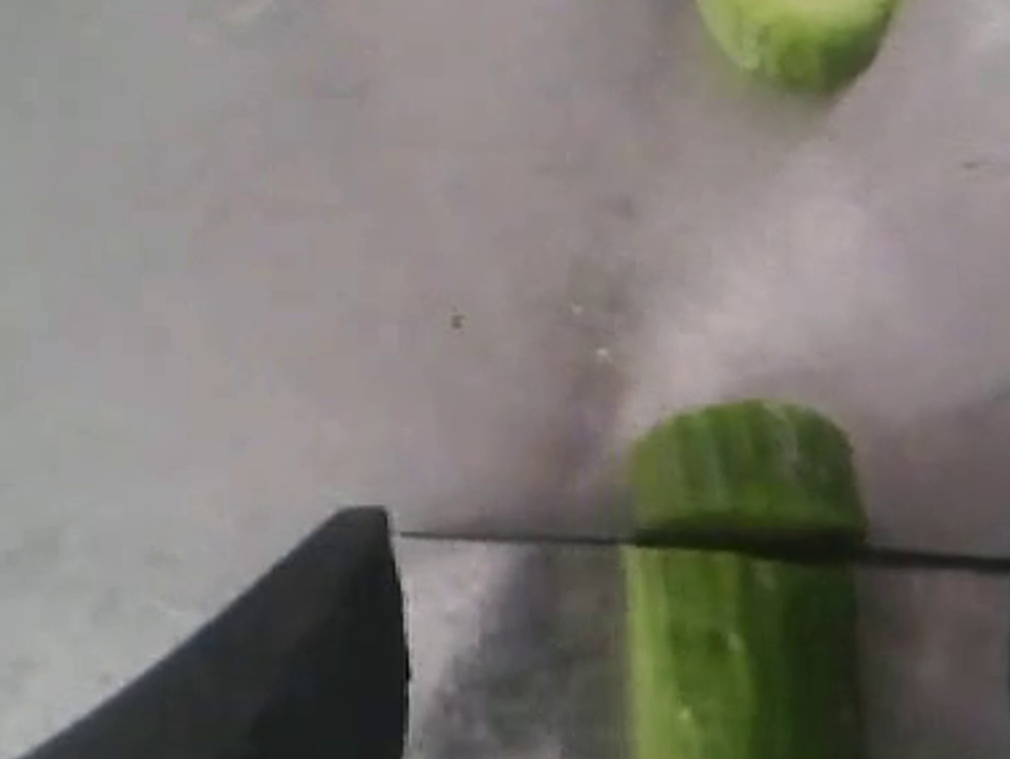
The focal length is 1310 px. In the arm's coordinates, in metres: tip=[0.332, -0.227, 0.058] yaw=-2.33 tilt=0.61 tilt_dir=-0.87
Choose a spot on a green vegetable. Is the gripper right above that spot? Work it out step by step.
Green vegetable: at (752, 712)
Going straight down, the gripper lands at: (703, 603)
Offset right in the image ≈ 0.005 m
Offset up in the image ≈ -0.010 m
Image right, in the arm's axes = (cos(yaw), sin(yaw)) = (cos(-2.33), sin(-2.33)) = (-0.688, -0.725)
Image up, in the arm's axes = (-sin(yaw), cos(yaw)) = (0.725, -0.688)
Move = offset right · image right + offset up · image up = 0.005 · (-0.688, -0.725) + (-0.010) · (0.725, -0.688) = (-0.011, 0.003) m
Target = tip + move = (0.332, -0.227) + (-0.011, 0.003) = (0.321, -0.224) m
Length of the move = √((-0.011)² + 0.003²) = 0.011 m
Lined up (within 0.02 m)? 0.011 < 0.02, so yes
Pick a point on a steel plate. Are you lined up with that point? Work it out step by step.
Steel plate: at (244, 207)
Going straight down, the gripper lands at: (703, 603)
Offset right in the image ≈ -0.054 m
Offset up in the image ≈ 0.047 m
Image right, in the arm's axes = (cos(yaw), sin(yaw)) = (cos(-2.33), sin(-2.33)) = (-0.688, -0.725)
Image up, in the arm's axes = (-sin(yaw), cos(yaw)) = (0.725, -0.688)
Move = offset right · image right + offset up · image up = -0.054 · (-0.688, -0.725) + 0.047 · (0.725, -0.688) = (0.071, 0.007) m
Target = tip + move = (0.332, -0.227) + (0.071, 0.007) = (0.403, -0.220) m
Length of the move = √(0.071² + 0.007²) = 0.071 m
Lined up (within 0.02 m)? 0.071 ≥ 0.02, so no
